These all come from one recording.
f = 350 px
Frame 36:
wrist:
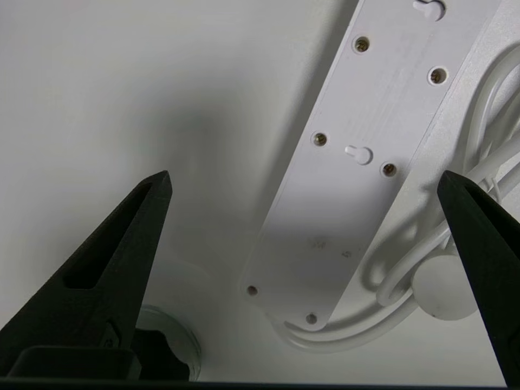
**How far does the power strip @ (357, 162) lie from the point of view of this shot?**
Around 6.2 inches.

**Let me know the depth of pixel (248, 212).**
Looks like 8.4 inches.

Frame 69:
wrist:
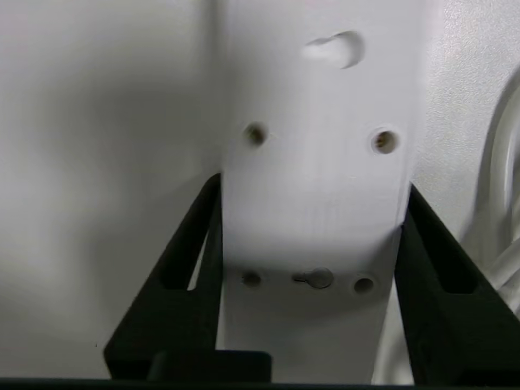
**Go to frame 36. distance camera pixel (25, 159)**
9.6 inches, roughly.

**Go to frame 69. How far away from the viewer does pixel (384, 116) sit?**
Roughly 3.6 inches from the viewpoint.

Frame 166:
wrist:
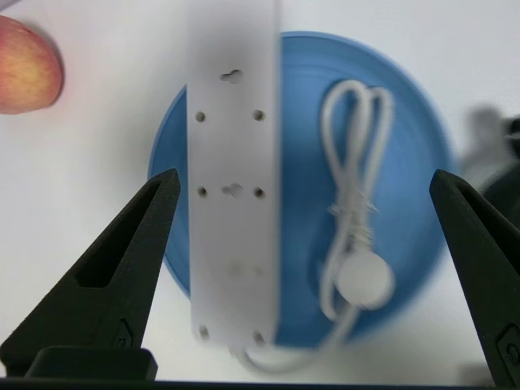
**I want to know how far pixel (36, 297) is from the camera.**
It's about 13.6 inches away.

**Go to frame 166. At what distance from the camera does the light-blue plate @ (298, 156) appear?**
It's 9.9 inches away.

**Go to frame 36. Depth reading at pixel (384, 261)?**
7.8 inches from the camera.

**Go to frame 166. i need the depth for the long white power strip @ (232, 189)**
Roughly 8.2 inches from the viewpoint.

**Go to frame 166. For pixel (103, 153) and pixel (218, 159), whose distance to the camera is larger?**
Pixel (103, 153) is the more distant one.

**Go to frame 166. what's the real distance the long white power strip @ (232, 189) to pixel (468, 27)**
I get 7.1 inches.

